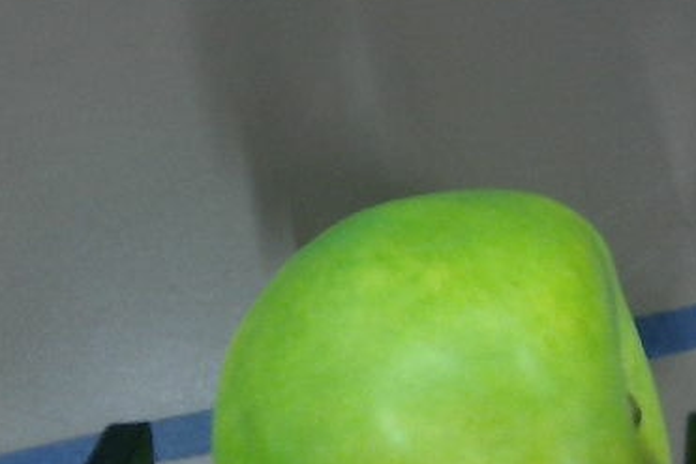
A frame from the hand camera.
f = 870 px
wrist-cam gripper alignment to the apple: Right: 0.3 centimeters, up: 1.6 centimeters
